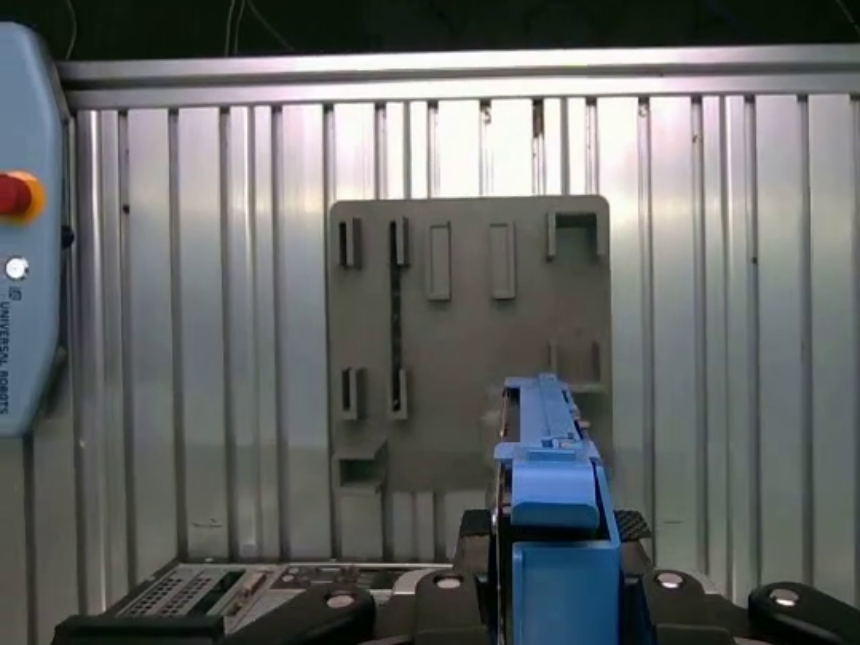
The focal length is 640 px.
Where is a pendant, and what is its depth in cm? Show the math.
Location: (26, 256)
Opposite edges: (36, 37), (36, 417)
Span in pixels = 417 − 37 = 380 px
Actual span ≈ 27.2 cm
Depth = focal length × actual span ÷ span in pixels = 640 × 27.2 ÷ 380 = 45.8 cm
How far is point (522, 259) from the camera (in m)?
0.470
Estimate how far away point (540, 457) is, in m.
0.146
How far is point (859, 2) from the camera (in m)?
1.295
